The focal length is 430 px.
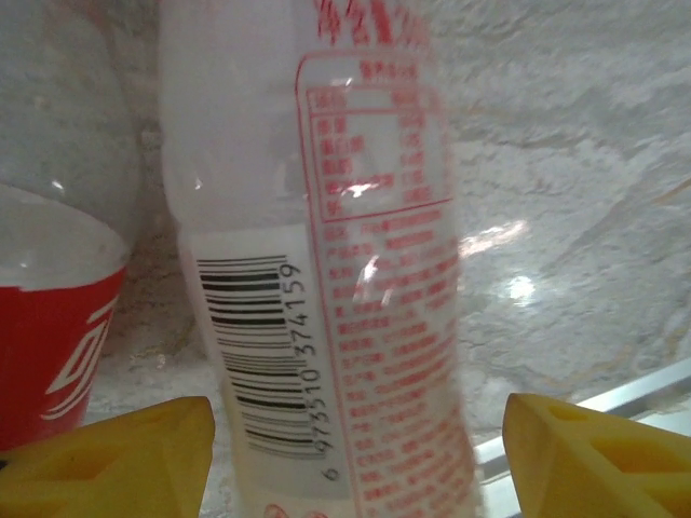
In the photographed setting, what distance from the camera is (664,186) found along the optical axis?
5.27 inches

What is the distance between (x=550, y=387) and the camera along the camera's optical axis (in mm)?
147

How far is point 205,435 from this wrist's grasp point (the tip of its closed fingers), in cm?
3.2

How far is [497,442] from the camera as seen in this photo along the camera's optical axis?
0.150 m

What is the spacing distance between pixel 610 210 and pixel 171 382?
0.143m

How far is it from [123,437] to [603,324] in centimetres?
14.4

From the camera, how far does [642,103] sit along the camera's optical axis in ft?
0.409

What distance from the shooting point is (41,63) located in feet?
0.312

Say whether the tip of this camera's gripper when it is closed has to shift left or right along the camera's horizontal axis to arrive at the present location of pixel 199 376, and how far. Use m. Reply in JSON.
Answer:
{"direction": "left", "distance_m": 0.045}

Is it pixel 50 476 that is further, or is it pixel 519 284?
pixel 519 284

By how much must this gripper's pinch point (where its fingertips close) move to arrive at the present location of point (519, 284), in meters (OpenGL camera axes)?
(0.052, 0.027, -0.041)

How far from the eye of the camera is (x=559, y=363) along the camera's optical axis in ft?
0.474

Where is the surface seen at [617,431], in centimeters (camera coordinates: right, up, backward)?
(4.5, -2.9, -7.0)

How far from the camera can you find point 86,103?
3.88 inches

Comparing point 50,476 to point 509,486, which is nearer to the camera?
point 50,476

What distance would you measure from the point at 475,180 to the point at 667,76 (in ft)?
0.216

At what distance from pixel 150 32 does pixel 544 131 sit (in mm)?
107

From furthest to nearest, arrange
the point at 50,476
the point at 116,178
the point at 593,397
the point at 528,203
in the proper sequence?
the point at 593,397 → the point at 528,203 → the point at 116,178 → the point at 50,476

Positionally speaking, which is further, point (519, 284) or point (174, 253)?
point (519, 284)

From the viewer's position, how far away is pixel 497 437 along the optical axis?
14.9cm

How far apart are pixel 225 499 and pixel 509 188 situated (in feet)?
0.427

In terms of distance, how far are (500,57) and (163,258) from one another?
0.105 metres

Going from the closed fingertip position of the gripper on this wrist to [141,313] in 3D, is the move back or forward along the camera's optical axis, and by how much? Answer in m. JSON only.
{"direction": "forward", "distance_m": 0.021}

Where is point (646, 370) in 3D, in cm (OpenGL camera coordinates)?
(10.8, -4.0, -15.3)

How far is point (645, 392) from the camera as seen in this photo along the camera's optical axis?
0.511ft

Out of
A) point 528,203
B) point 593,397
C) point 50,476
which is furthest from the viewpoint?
point 593,397

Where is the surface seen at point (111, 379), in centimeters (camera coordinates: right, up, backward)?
(-6.7, -3.3, -11.7)
